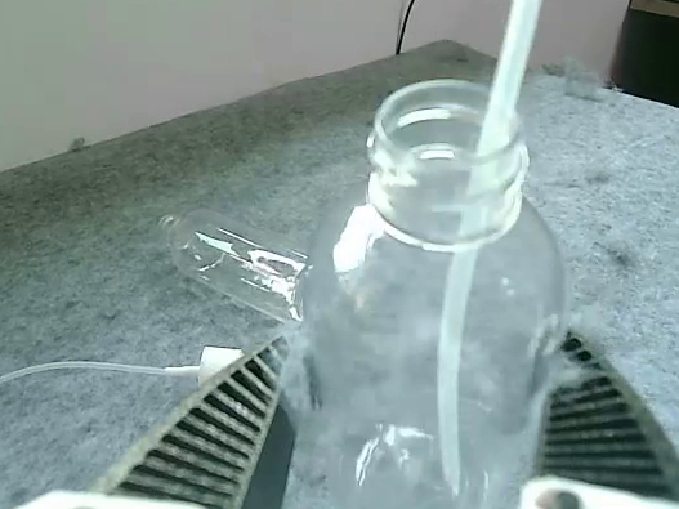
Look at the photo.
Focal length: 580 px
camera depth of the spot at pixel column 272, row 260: 35.3cm
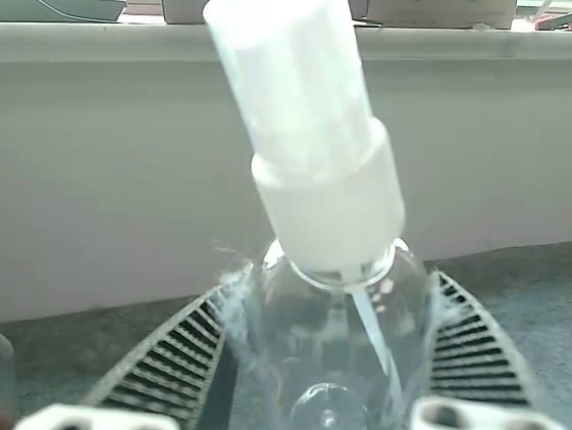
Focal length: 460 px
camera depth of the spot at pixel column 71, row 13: 37.4cm
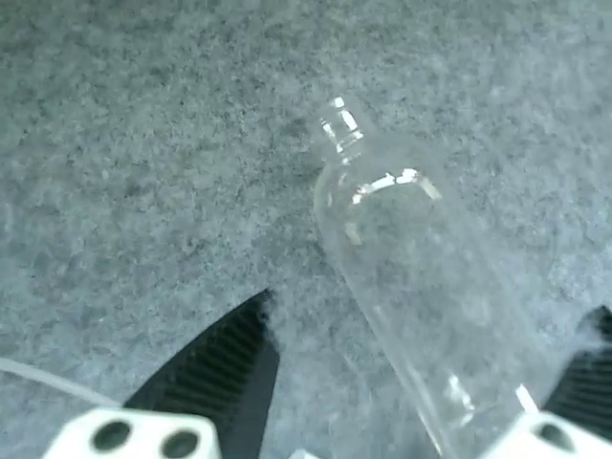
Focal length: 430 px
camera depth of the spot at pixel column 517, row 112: 16.1cm
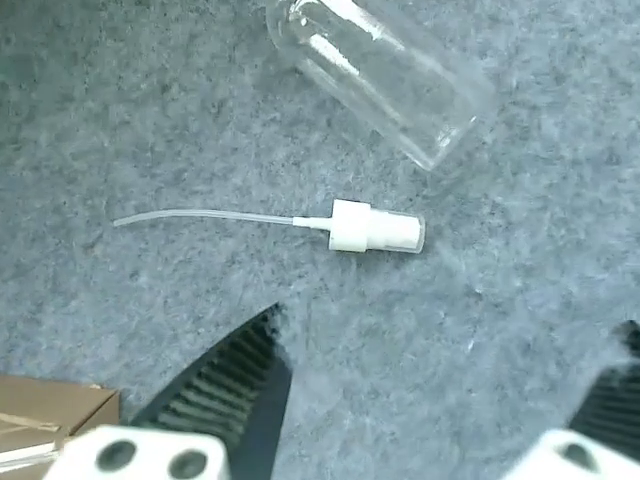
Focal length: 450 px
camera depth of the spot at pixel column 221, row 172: 21.6cm
